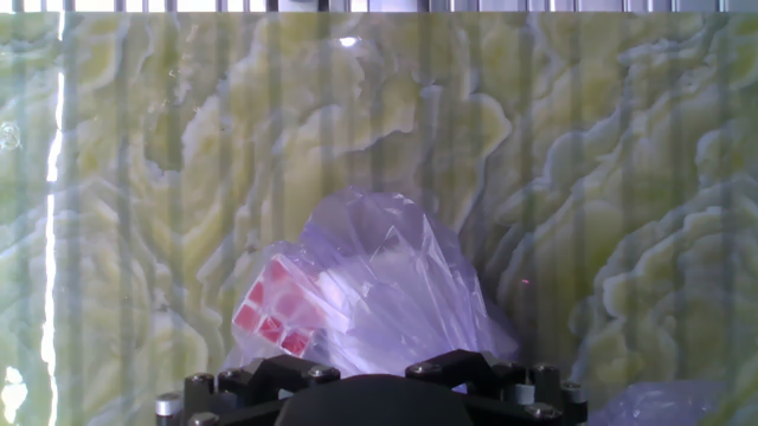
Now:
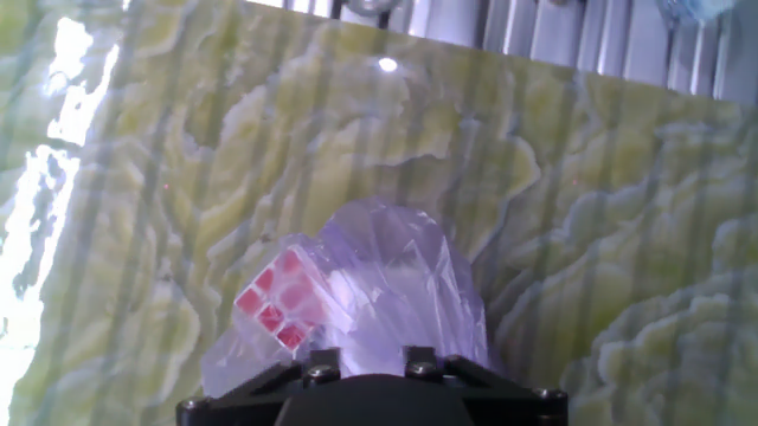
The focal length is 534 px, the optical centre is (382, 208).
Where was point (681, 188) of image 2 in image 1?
[655, 110]
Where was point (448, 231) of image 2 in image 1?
[429, 205]
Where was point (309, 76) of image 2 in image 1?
[259, 76]
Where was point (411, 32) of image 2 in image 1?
[353, 8]
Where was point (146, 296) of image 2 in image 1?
[147, 330]
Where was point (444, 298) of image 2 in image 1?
[436, 276]
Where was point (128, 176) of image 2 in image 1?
[101, 216]
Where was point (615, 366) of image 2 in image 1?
[620, 299]
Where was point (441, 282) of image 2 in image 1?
[429, 260]
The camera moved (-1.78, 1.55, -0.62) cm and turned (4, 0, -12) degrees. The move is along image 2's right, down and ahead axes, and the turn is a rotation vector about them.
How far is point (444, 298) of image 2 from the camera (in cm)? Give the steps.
In image 1: (436, 276)
Lens distortion: small
With the camera's turn undone = (436, 276) rotated by (-4, 0, 12) degrees = (417, 324)
Parallax in x = 417 - 444 = -27 px
Pixels from centre = 417 - 382 = 35 px
Depth = (focal length * move right - pixels from centre * move ahead) / parallax = (534 * (-1.78) - 35 * (-0.62)) / (-27) = (-950.52 - (-21.7)) / (-27) = -928.82 / (-27) = 34.4 cm
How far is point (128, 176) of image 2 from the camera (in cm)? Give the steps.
In image 1: (101, 216)
Lens distortion: small
With the camera's turn undone = (101, 216) rotated by (-4, 0, 12) degrees = (102, 194)
Parallax in x = 102 - 128 = -26 px
Pixels from centre = 102 - 382 = -280 px
Depth = (focal length * move right - pixels from centre * move ahead) / parallax = (534 * (-1.78) - (-280) * (-0.62)) / (-26) = (-950.52 - 173.6) / (-26) = -1124.12 / (-26) = 43.2 cm
